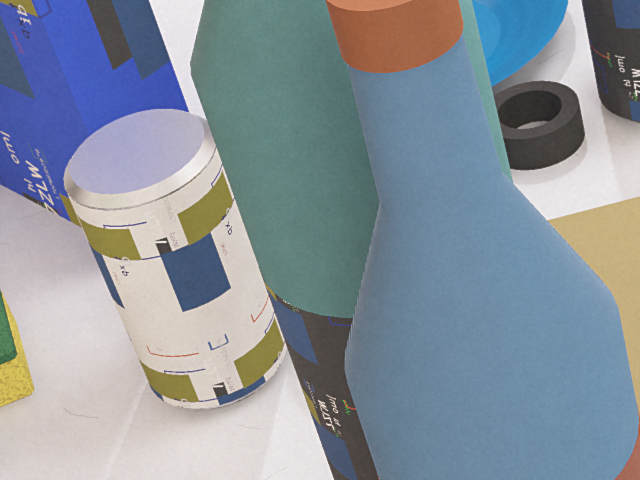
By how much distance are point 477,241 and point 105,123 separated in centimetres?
41.8

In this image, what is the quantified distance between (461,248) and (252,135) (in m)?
0.099

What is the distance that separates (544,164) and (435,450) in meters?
0.404

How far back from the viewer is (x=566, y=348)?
0.433m

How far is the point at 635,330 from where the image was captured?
0.664 metres

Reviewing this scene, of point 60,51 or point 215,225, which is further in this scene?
point 60,51

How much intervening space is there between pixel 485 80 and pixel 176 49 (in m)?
0.511

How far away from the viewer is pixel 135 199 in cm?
67.6

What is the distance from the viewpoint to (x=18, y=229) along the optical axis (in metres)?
0.899

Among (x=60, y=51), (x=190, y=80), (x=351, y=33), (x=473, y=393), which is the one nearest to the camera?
(x=351, y=33)

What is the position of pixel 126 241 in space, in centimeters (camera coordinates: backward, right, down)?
(-68.8, -7.8, 0.1)

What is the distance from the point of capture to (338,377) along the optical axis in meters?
0.553

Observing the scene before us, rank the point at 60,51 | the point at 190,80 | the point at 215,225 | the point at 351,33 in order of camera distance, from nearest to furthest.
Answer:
the point at 351,33
the point at 215,225
the point at 60,51
the point at 190,80

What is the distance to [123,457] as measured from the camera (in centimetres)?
74.0

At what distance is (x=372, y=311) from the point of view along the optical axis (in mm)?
441

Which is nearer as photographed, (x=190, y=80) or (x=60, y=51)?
(x=60, y=51)

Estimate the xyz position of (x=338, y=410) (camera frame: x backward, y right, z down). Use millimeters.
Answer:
(-566, 6, 57)

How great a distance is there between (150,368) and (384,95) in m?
0.367

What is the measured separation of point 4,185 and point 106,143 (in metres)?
0.238

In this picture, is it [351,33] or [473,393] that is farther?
[473,393]

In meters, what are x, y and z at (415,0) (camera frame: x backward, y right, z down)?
(-0.382, 0.021, -0.054)

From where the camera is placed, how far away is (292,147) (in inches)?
19.35

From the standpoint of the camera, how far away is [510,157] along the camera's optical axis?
0.827 meters
